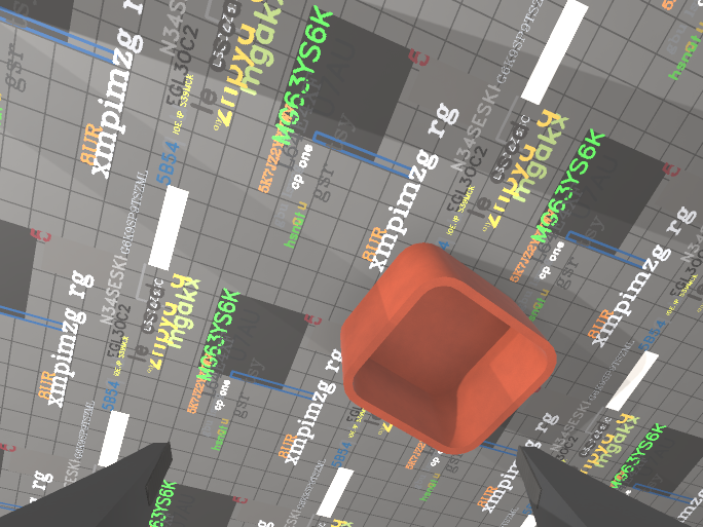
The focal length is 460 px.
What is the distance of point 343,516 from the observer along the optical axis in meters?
0.519

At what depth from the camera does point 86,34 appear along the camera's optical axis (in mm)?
325

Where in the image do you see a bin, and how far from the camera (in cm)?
[441, 351], 44.0 cm

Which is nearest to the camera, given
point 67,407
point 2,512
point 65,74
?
point 65,74

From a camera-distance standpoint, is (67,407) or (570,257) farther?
(67,407)

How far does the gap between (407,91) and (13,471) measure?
0.530 metres

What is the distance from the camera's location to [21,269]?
38.8cm

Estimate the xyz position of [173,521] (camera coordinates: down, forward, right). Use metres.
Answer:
(0.285, 0.507, -0.197)

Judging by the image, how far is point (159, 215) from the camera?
0.377 metres

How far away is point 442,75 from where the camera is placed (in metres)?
0.349

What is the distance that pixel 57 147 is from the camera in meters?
0.353

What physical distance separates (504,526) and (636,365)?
0.809 ft

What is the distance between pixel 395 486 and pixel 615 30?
1.563ft

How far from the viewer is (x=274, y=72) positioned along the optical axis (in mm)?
341

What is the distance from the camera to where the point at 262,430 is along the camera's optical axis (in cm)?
46.7

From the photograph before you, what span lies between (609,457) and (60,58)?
2.103 ft

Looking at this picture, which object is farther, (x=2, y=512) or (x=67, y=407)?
(x=2, y=512)

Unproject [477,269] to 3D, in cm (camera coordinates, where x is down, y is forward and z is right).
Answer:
(0.6, 41.2, 11.3)
